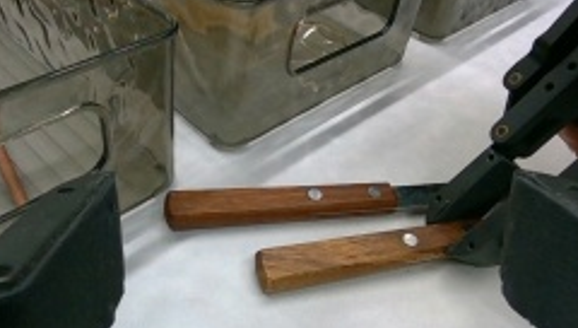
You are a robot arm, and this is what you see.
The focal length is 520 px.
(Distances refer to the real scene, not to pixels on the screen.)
The spot at <331, 83> and the spot at <331, 314> are 132 millimetres apart.
Of the spot at <172, 141> and the spot at <331, 83>, the one in front from the camera's view is the spot at <172, 141>.
The camera is separated from the spot at <437, 280> by 211 millimetres.
Between the spot at <437, 280> and the spot at <232, 208>, the distance is 87 millimetres.
A straight line from the spot at <456, 307> to the spot at <172, 141> would be 129 millimetres long.
From the viewpoint of this photo, the spot at <232, 208> is 210 millimetres away.
